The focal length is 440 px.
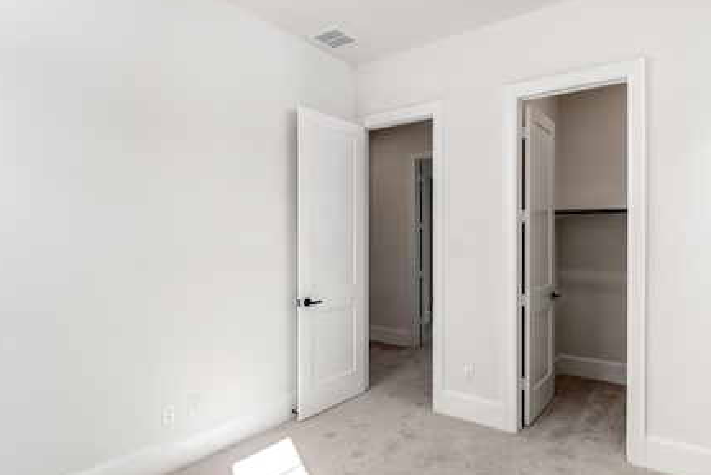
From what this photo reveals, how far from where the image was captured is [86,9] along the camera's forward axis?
2306 mm

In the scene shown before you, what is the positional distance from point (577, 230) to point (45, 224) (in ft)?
13.1

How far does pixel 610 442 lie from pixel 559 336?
157 cm

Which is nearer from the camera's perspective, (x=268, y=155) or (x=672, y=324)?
(x=672, y=324)

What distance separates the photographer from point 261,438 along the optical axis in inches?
116

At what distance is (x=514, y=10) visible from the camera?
9.27 ft

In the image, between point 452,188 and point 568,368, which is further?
point 568,368

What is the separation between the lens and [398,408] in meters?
3.35

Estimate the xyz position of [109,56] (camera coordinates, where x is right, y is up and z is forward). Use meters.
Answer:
(-1.25, 0.93, 2.39)

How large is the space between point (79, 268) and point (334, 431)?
182 centimetres

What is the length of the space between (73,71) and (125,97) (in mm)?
243

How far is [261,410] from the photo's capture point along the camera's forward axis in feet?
10.1

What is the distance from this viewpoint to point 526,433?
2.84 m

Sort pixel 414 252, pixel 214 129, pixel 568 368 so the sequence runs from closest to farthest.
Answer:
pixel 214 129
pixel 568 368
pixel 414 252

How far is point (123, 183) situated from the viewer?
2.43m

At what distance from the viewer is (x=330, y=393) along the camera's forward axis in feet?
11.2

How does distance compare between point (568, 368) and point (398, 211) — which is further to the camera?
point (398, 211)

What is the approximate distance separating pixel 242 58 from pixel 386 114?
1201 millimetres

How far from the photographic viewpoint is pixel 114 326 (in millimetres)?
2390

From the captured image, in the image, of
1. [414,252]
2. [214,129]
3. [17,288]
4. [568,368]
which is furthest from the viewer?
[414,252]

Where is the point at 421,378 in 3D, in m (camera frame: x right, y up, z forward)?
(0.64, -1.33, 4.03)

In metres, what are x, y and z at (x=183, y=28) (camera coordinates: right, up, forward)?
(-0.99, 1.22, 2.68)

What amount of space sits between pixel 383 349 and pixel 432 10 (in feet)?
12.1
